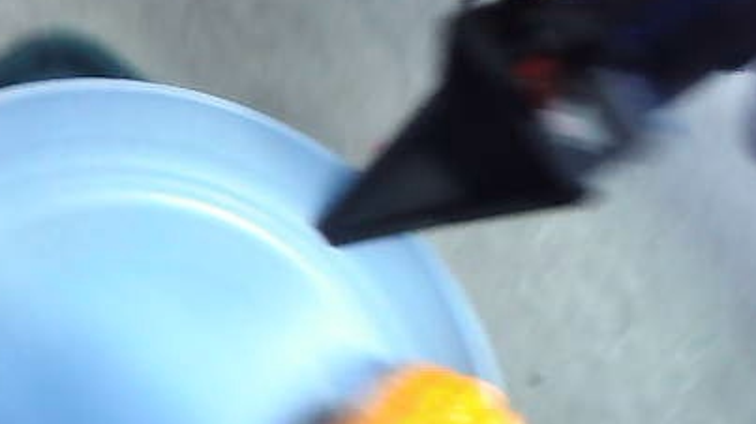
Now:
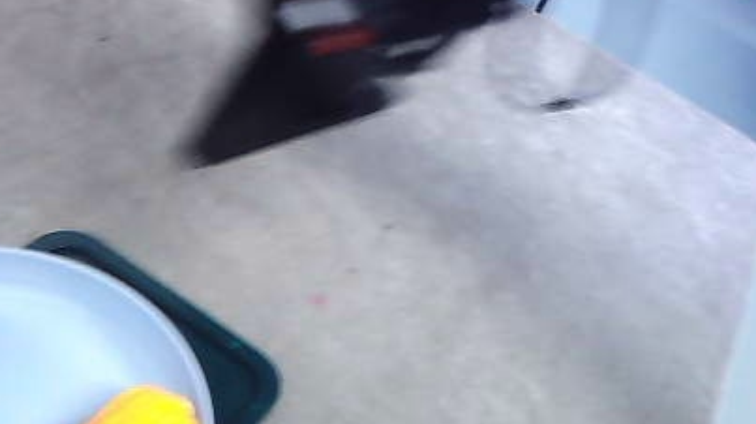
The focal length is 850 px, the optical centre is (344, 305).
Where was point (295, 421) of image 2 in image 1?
hidden
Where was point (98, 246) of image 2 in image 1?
[104, 58]
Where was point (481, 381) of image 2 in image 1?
[568, 263]
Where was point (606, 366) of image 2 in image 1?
[711, 253]
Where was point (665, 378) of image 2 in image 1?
out of view
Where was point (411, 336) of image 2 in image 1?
hidden
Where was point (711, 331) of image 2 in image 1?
out of view
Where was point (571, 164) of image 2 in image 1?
hidden
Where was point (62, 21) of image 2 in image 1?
out of view
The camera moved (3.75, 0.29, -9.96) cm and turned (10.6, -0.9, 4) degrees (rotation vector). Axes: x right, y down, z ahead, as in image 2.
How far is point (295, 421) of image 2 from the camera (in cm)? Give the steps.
Same point in image 1: hidden, so can't triangulate
Depth ≈ 47.3 cm
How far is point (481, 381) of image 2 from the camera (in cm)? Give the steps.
Same point in image 1: (568, 263)
Lens distortion: small
Corrected for the turn = (568, 263) rotated by (-10.6, 0.9, -4) degrees = (586, 405)
Disparity in x = 586 - 481 = 105 px
Pixels from centre = 586 - 344 = 242 px
Depth = (focal length × move right - pixels from centre × move ahead) / disparity = (850 × 3.75 - 242 × (-9.96)) / 105 = (3187.5 - (-2410.32)) / 105 = 5597.82 / 105 = 53.3 cm
